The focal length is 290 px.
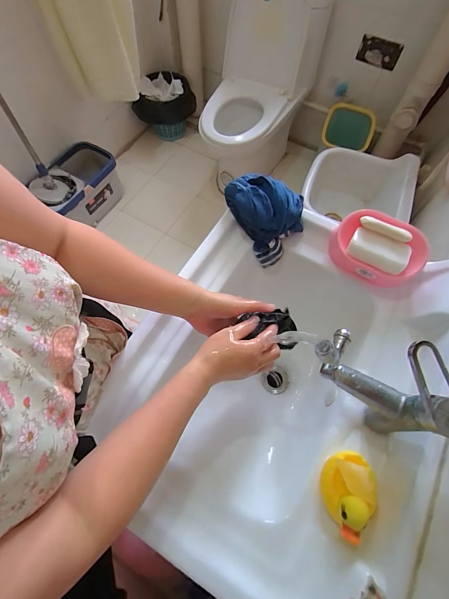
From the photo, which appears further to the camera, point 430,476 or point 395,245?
point 395,245

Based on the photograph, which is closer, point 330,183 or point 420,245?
point 420,245

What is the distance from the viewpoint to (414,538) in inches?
13.92

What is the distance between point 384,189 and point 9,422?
142.9cm

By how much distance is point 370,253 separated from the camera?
0.511 metres

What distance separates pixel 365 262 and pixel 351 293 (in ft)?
0.266

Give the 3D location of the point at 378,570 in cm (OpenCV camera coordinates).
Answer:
(18.9, 33.2, 35.2)

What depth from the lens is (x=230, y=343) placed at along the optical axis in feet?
1.276

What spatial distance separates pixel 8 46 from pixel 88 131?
392 millimetres

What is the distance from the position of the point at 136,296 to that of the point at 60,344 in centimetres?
14.0

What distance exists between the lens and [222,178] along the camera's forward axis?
1.610m

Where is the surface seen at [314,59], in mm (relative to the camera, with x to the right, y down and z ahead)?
(406, -1085, 1295)

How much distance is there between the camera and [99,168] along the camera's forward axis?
1.498 m

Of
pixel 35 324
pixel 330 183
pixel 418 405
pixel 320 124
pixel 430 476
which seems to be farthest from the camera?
pixel 320 124

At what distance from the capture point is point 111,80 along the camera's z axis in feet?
4.191

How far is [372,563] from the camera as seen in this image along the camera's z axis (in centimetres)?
36.1

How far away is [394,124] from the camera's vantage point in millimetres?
1237

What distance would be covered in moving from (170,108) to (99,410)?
180.0 centimetres

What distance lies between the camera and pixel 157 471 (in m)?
0.307

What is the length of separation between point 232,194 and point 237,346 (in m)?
0.308

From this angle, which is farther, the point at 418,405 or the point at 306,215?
the point at 306,215

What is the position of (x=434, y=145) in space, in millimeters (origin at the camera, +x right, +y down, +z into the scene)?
(1076, -787, 1468)

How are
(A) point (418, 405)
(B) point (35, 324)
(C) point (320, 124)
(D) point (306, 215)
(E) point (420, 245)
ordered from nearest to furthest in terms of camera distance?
(B) point (35, 324)
(A) point (418, 405)
(E) point (420, 245)
(D) point (306, 215)
(C) point (320, 124)
